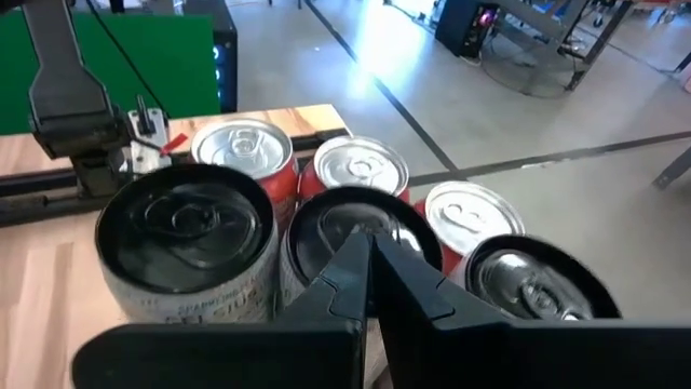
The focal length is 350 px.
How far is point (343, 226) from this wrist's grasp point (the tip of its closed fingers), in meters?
0.022

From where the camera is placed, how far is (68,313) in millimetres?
367

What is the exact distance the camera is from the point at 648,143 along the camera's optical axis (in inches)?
101.78

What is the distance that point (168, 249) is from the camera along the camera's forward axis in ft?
0.352

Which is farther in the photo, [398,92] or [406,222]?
[398,92]

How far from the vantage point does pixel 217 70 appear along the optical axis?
175.9cm

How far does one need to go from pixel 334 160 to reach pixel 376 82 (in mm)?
2529

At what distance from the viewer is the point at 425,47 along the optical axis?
10.552 feet

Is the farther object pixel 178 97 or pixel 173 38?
pixel 178 97

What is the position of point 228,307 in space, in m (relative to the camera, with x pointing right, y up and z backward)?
(-0.036, -0.036, -0.109)

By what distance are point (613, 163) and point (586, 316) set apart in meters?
2.803

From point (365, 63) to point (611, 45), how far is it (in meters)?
3.201

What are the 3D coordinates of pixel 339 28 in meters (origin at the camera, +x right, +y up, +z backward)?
(-0.044, 1.489, -3.211)

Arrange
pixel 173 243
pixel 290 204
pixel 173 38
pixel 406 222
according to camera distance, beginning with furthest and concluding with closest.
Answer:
pixel 173 38
pixel 290 204
pixel 406 222
pixel 173 243

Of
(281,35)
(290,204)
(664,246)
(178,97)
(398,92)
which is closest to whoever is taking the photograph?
(290,204)

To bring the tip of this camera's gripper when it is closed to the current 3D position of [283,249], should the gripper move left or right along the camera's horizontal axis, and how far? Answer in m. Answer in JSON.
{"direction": "left", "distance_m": 0.031}

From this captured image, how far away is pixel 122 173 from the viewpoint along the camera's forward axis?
0.460 meters

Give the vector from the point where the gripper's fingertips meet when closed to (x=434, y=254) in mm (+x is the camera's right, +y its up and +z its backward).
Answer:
(21, -4, -15)

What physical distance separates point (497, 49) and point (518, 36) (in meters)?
0.248

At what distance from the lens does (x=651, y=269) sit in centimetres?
169.9

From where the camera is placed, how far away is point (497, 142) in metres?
2.283

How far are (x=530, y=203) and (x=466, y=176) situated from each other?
14.35 inches

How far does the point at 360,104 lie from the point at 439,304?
236.7 centimetres

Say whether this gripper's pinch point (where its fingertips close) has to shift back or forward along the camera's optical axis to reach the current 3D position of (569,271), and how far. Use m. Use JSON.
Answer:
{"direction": "forward", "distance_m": 0.019}

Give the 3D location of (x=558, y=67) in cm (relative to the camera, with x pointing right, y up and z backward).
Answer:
(184.7, 106.4, -299.8)

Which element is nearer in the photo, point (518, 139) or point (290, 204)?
point (290, 204)

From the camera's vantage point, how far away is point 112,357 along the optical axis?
1.34 inches
